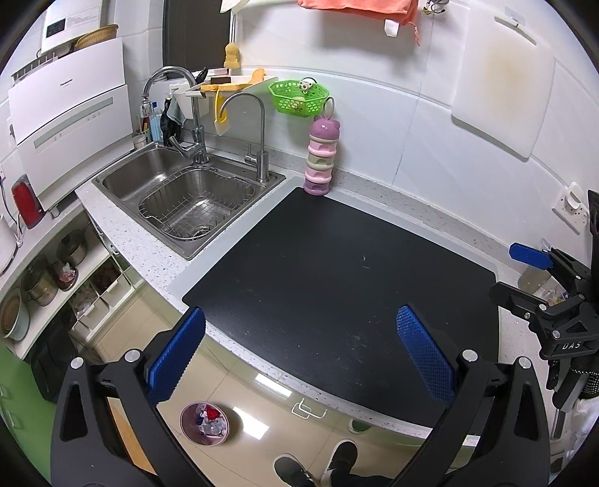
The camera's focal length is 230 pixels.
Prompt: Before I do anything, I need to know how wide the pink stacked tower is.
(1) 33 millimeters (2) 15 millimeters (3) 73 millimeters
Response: (3) 73 millimeters

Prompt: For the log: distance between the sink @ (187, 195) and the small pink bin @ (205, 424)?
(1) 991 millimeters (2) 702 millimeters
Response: (1) 991 millimeters

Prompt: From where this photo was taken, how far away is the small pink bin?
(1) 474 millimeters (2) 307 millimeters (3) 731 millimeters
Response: (3) 731 millimeters

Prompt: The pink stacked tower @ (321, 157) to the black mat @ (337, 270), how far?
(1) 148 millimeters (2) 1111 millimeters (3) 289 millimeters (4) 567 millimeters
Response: (3) 289 millimeters

